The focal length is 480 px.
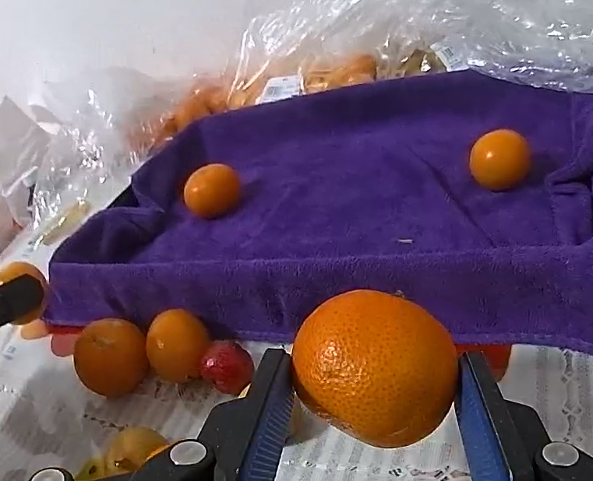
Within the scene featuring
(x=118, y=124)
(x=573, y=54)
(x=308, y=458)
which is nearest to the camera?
(x=308, y=458)

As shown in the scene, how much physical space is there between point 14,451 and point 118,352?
0.10 m

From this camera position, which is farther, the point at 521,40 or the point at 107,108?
the point at 107,108

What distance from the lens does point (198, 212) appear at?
33.0 cm

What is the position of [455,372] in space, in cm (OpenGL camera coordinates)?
(3.6, -3.1, -10.5)

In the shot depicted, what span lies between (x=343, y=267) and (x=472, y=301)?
0.05 meters

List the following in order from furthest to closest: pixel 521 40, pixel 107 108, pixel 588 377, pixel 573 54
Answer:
pixel 107 108 > pixel 521 40 > pixel 573 54 > pixel 588 377

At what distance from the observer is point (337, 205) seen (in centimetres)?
29.0

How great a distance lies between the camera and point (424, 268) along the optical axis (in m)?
0.17

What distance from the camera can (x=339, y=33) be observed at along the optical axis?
446mm

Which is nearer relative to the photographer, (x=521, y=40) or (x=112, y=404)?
(x=112, y=404)

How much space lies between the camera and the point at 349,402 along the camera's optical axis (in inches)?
4.05

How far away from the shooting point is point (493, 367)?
0.17 m

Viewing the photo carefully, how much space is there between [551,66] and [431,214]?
0.449 feet

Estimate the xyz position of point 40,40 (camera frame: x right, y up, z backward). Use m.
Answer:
(-0.441, 0.327, -0.674)

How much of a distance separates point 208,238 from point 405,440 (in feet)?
0.76

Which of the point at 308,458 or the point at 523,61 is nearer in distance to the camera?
the point at 308,458

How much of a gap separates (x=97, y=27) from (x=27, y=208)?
0.932 ft

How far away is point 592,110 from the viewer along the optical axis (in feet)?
0.71

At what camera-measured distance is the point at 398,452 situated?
0.15m

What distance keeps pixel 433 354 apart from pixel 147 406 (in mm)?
165

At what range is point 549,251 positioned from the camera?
0.490ft

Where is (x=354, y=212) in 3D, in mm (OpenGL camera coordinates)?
(34, 16, -277)
